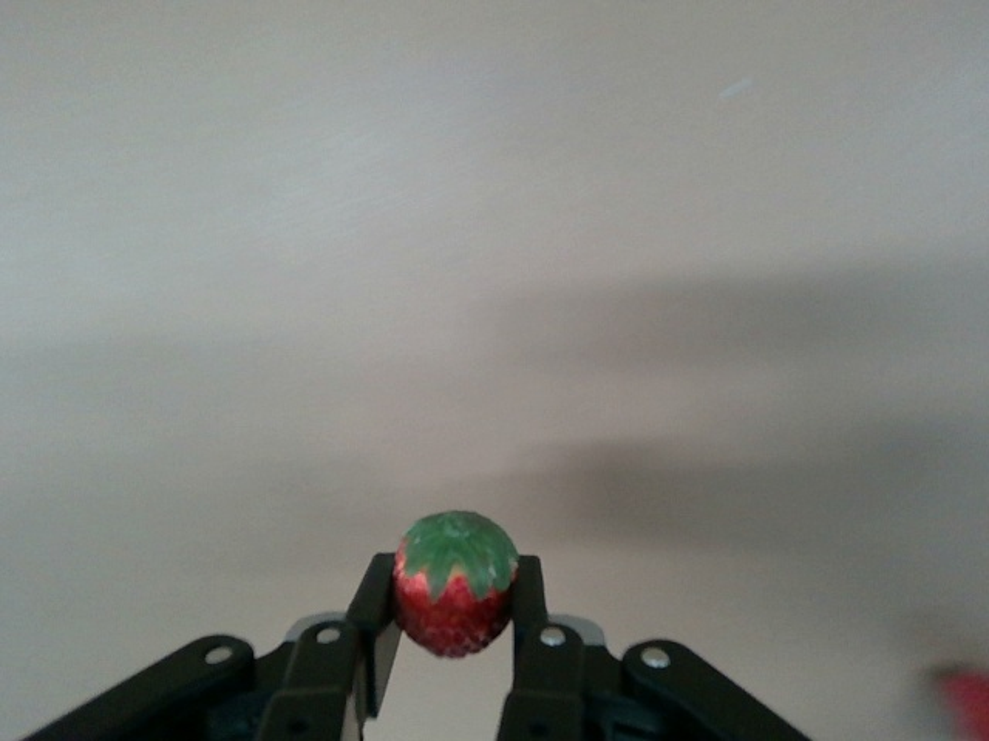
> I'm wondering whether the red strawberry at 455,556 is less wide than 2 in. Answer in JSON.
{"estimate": true}
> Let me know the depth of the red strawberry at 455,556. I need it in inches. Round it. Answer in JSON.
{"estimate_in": 5}
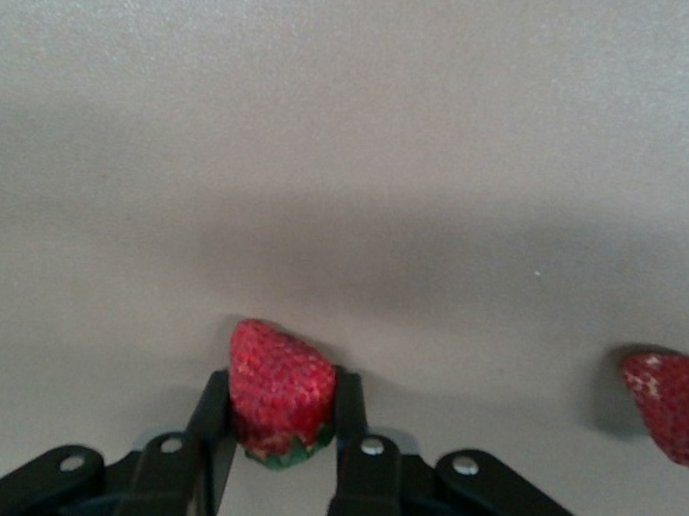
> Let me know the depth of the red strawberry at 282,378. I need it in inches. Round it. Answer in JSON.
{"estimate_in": 5}
